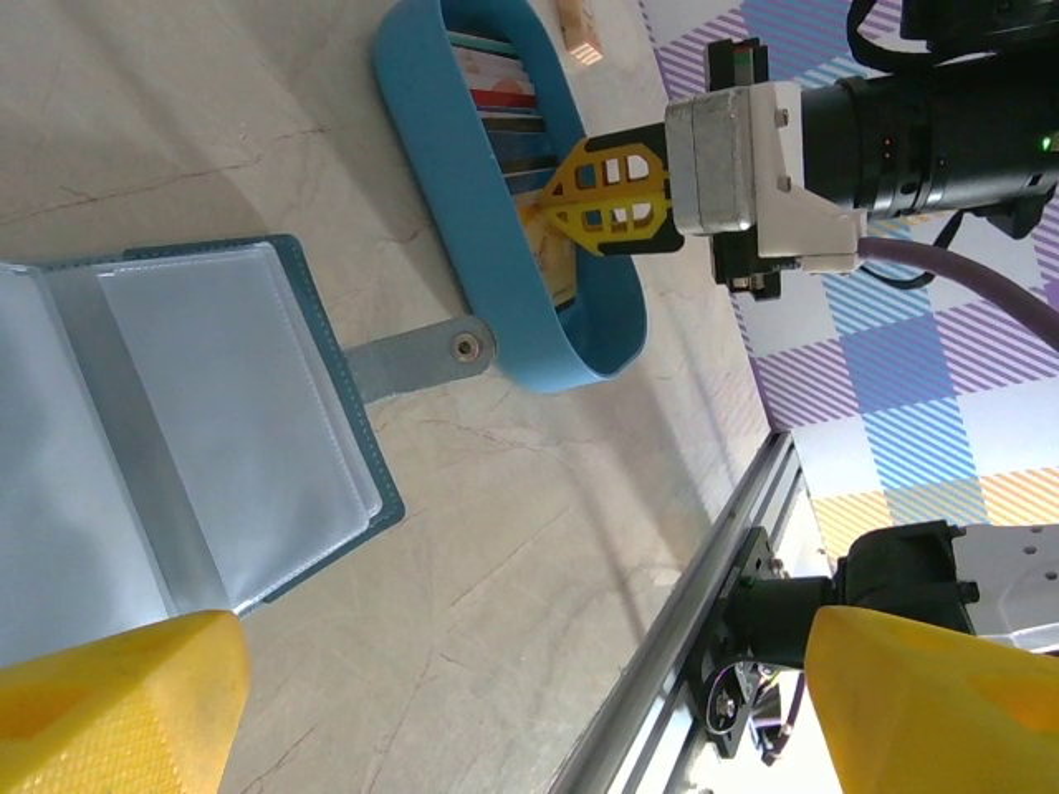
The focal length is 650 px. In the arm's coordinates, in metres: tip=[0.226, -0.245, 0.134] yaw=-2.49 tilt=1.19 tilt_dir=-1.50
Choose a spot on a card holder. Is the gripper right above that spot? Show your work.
Card holder: pixel (201, 416)
Where the gripper would land: (132, 669)
Offset right in the picture ≈ -0.003 m
Offset up in the picture ≈ 0.062 m
Picture right, in the arm's axes = (cos(yaw), sin(yaw)) = (cos(-2.49), sin(-2.49)) = (-0.795, -0.606)
Picture up, in the arm's axes = (-sin(yaw), cos(yaw)) = (0.606, -0.795)
Move = offset right · picture right + offset up · picture up = -0.003 · (-0.795, -0.606) + 0.062 · (0.606, -0.795) = (0.040, -0.047) m
Goal = tip + move = (0.226, -0.245) + (0.040, -0.047) = (0.266, -0.292) m
Length of the move = √(0.040² + (-0.047)²) = 0.062 m
Lined up (within 0.02 m)? 0.062 ≥ 0.02, so no
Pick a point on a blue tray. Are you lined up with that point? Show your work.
Blue tray: pixel (482, 248)
Where the gripper would land: (132, 669)
Offset right in the picture ≈ 0.087 m
Offset up in the picture ≈ 0.163 m
Picture right, in the arm's axes = (cos(yaw), sin(yaw)) = (cos(-2.49), sin(-2.49)) = (-0.795, -0.606)
Picture up, in the arm's axes = (-sin(yaw), cos(yaw)) = (0.606, -0.795)
Move = offset right · picture right + offset up · picture up = 0.087 · (-0.795, -0.606) + 0.163 · (0.606, -0.795) = (0.030, -0.182) m
Goal = tip + move = (0.226, -0.245) + (0.030, -0.182) = (0.256, -0.427) m
Length of the move = √(0.030² + (-0.182)²) = 0.184 m
Lined up (within 0.02 m)? 0.184 ≥ 0.02, so no
